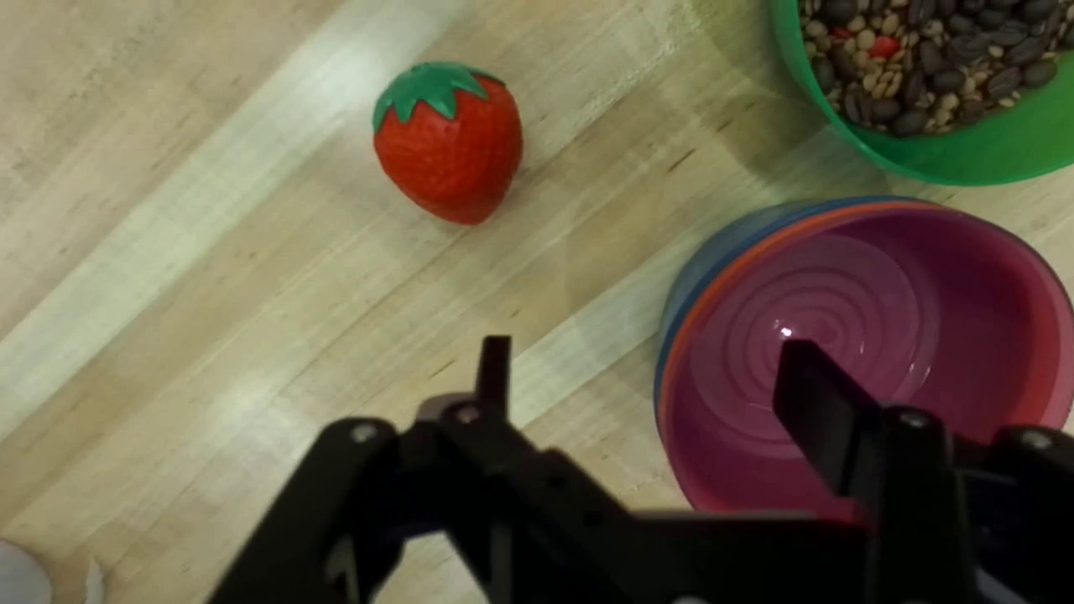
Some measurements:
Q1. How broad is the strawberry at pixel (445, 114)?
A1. 4.5 centimetres

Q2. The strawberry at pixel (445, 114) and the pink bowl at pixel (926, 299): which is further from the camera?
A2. the pink bowl

